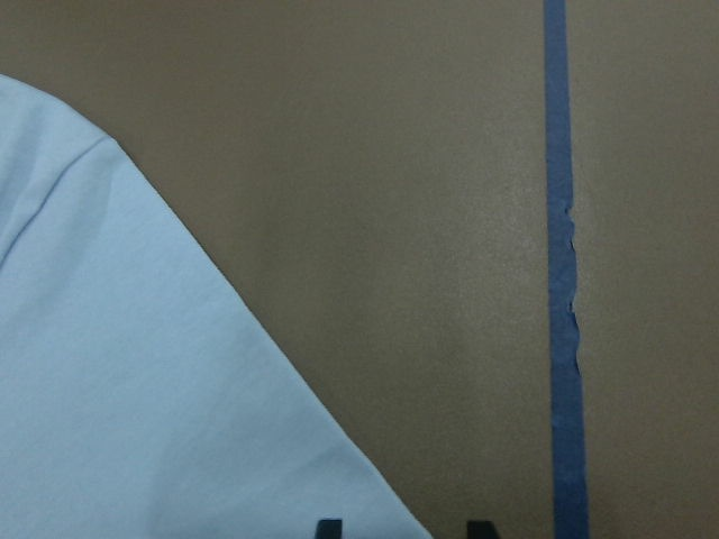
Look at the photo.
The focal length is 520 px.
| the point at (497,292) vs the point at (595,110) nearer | The point at (497,292) |
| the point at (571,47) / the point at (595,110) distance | 39 mm |
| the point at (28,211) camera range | 226 mm |
